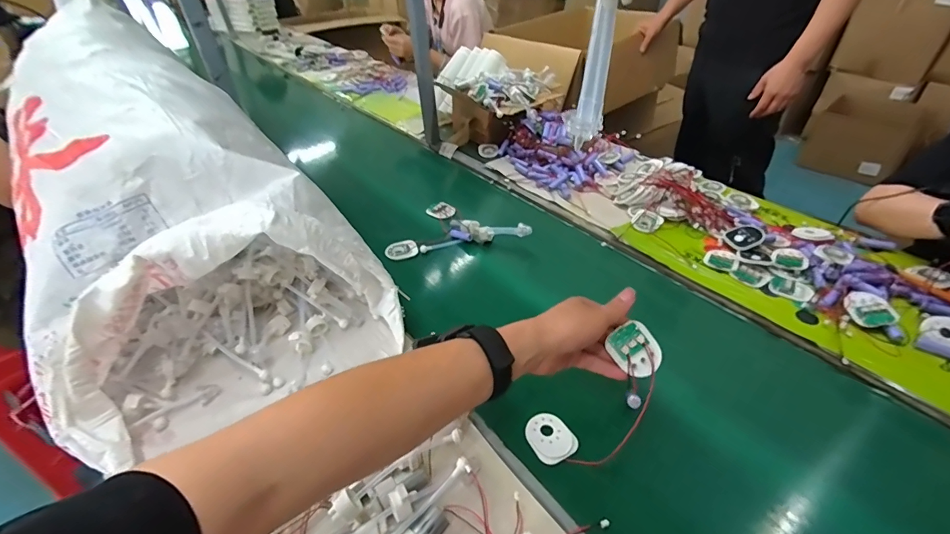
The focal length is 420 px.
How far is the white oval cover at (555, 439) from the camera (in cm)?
47.8
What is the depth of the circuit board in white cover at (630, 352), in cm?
46.8
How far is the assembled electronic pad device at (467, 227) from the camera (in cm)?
82.4
